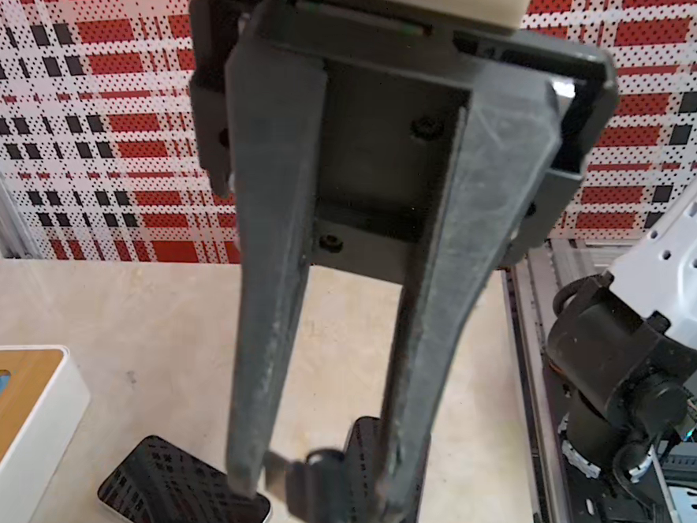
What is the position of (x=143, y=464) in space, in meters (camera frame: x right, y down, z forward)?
(-0.184, 0.171, 0.458)

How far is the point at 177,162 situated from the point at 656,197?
1.972ft

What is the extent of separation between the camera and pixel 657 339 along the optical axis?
1.110ft

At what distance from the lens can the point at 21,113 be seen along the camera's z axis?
0.709 metres

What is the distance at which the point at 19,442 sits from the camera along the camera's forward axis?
1.392ft

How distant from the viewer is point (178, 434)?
49.3 cm

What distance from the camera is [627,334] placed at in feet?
1.160

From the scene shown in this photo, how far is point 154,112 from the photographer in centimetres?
68.4

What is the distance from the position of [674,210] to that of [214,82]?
0.332m

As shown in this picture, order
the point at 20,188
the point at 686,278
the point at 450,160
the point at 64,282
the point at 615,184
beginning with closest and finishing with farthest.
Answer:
the point at 450,160
the point at 686,278
the point at 615,184
the point at 64,282
the point at 20,188

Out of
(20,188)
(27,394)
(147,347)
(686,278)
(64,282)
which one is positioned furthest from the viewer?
(20,188)

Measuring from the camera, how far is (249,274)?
102mm

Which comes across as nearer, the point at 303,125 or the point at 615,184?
the point at 303,125

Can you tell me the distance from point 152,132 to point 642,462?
63.8 cm

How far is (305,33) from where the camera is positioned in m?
0.116

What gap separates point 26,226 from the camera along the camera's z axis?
0.813m

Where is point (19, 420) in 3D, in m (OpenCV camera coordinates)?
(-0.286, 0.130, 0.441)

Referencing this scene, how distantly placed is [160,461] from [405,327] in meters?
0.427

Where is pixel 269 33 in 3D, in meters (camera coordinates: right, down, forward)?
(-0.017, -0.044, 0.115)

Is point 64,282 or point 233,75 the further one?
point 64,282

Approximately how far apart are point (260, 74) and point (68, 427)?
1.619 ft

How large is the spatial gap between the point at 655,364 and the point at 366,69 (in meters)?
0.325

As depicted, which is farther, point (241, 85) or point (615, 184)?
point (615, 184)
